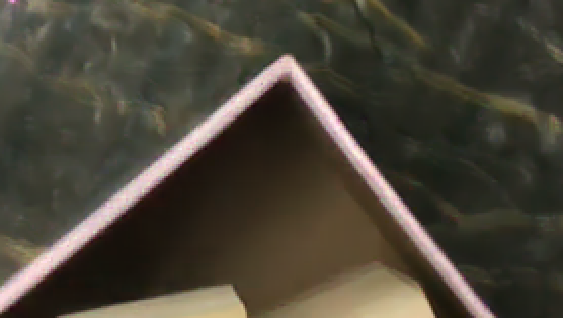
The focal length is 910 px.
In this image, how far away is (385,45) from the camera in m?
0.373

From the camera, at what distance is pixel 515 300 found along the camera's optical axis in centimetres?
38.0

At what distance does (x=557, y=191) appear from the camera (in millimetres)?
382

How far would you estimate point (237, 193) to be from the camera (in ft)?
1.190

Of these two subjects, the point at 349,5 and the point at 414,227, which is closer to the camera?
the point at 414,227

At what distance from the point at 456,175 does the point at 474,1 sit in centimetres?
7.0

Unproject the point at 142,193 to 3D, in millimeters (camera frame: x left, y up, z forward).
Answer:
(54, -13, 351)

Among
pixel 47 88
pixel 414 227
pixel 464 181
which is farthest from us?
pixel 464 181

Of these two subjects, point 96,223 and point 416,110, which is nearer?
point 96,223

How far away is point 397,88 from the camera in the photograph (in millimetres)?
373

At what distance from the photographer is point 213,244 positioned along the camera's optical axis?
36.1 cm

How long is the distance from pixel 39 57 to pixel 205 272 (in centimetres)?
10.8

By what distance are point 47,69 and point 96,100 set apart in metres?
0.023

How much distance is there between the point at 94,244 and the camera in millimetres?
354

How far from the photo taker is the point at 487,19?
0.378 m

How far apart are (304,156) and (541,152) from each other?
0.311ft

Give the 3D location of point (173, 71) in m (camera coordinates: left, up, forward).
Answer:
(0.043, 0.035, 0.361)

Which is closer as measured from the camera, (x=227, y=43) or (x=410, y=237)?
(x=410, y=237)

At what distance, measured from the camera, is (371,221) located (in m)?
0.370

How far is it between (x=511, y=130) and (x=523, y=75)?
0.022 metres

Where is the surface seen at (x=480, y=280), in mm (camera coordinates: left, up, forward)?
(-79, -48, 378)

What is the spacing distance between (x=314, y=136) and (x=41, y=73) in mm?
111

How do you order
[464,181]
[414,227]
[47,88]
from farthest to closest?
[464,181] > [47,88] > [414,227]
